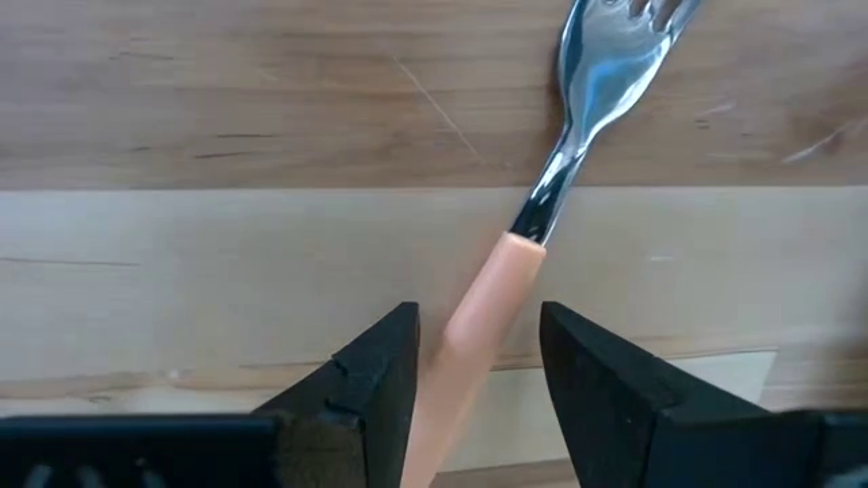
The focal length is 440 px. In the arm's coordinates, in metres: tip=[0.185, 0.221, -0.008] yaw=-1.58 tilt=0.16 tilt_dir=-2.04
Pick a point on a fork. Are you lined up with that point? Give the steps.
Fork: at (619, 35)
Spot straight below the gripper: (480, 317)
Offset right in the picture ≈ 0.029 m
Offset up in the picture ≈ 0.064 m
Picture right, in the arm's axes = (cos(yaw), sin(yaw)) = (cos(-1.58), sin(-1.58)) = (-0.009, -1.000)
Picture up, in the arm's axes = (-sin(yaw), cos(yaw)) = (1.000, -0.009)
Move = offset right × picture right + offset up × picture up = 0.029 × (-0.009, -1.000) + 0.064 × (1.000, -0.009) = (0.064, -0.030) m
Target = tip + move = (0.185, 0.221) + (0.064, -0.030) = (0.249, 0.191) m
Distance to move = √(0.064² + (-0.030)²) = 0.071 m
Lined up (within 0.02 m)? 0.071 ≥ 0.02, so no
